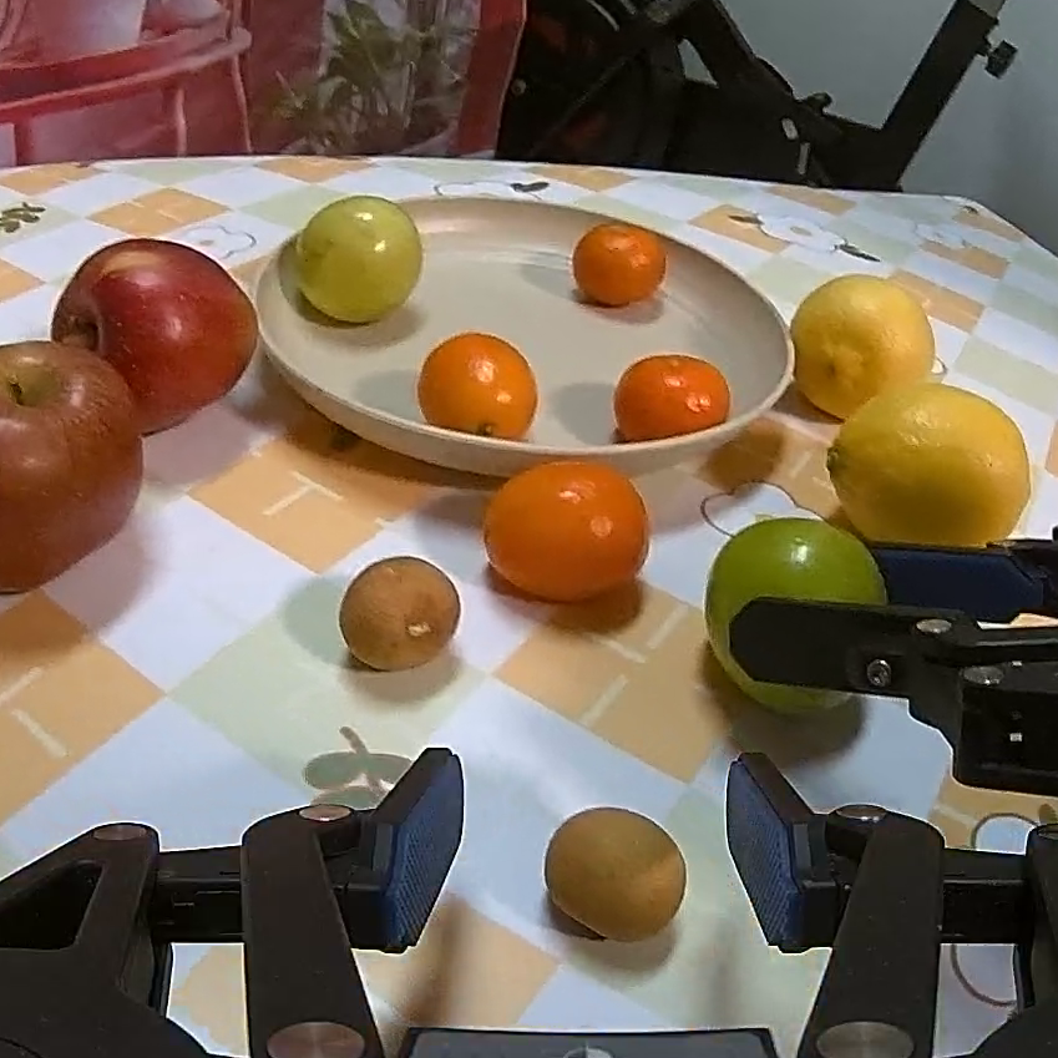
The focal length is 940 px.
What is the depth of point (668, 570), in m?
0.272
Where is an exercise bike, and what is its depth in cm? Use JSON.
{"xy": [734, 35], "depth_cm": 122.1}
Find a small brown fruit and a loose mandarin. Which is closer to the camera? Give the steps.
Small brown fruit: pixel (616, 872), depth ~ 17.1 cm
Loose mandarin: pixel (566, 530), depth ~ 23.7 cm
Comparison: 17.1 < 23.7
Closer: small brown fruit
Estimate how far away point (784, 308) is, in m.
0.428
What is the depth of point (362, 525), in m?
0.265
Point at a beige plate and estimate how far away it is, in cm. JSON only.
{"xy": [734, 309], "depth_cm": 37.3}
